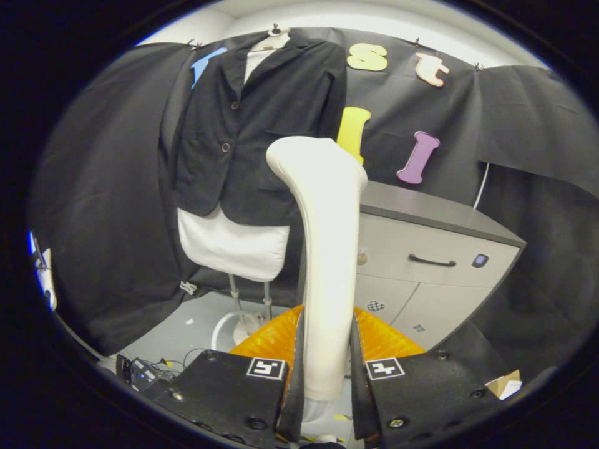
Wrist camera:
1. For the spot at pixel <207, 289> and the spot at pixel <374, 128>, how much farther from the camera is the first? Measure in cm. Digits only.
64.3
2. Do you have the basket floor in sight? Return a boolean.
False
3. Locate the cabinet and estimate the distance from the camera (cm). It may not be in the frame, in which case answer N/A.
<425, 262>, 35.7 cm
4. Which one's further back, the spot at pixel <372, 332> or the black buttoned jacket? It may not be in the frame, in which case answer N/A.
black buttoned jacket
